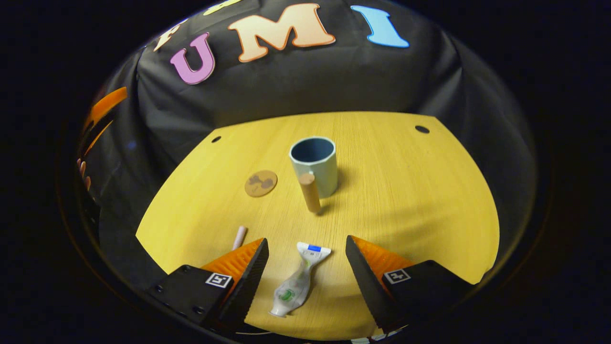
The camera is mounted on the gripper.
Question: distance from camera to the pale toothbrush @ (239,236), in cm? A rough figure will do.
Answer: About 25 centimeters.

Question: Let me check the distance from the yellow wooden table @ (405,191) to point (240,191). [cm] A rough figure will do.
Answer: About 37 centimeters.

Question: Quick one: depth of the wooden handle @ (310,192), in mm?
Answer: About 209 millimeters.

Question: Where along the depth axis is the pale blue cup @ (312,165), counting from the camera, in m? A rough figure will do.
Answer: About 0.22 meters.

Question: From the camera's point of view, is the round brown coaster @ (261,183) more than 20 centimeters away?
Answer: Yes.

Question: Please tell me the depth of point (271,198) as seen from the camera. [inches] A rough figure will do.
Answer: About 12 inches.

